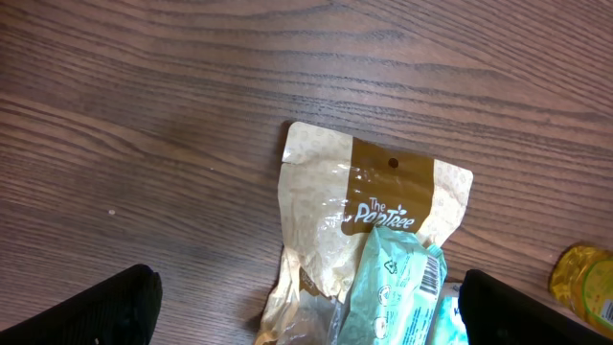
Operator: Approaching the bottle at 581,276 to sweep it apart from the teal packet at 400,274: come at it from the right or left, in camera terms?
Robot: left
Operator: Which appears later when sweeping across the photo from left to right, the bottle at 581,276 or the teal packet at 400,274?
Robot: the bottle
